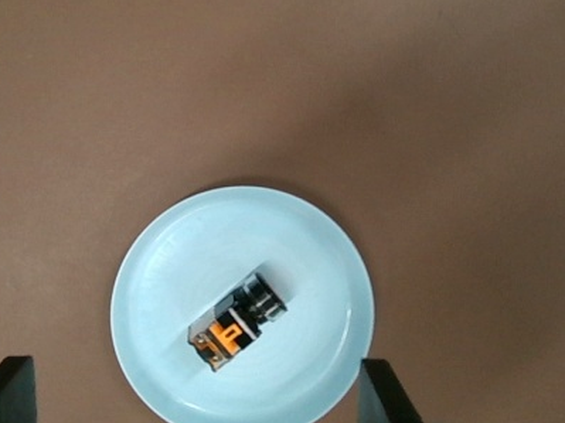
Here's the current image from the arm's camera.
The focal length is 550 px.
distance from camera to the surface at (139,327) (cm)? About 39.3 centimeters.
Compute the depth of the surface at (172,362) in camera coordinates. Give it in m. Around 0.400 meters.
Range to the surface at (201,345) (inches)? Somewhere near 14.8 inches.
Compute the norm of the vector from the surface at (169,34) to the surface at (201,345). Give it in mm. Looks like 219 millimeters.
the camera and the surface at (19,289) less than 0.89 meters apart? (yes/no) yes
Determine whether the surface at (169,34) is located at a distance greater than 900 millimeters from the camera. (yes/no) no
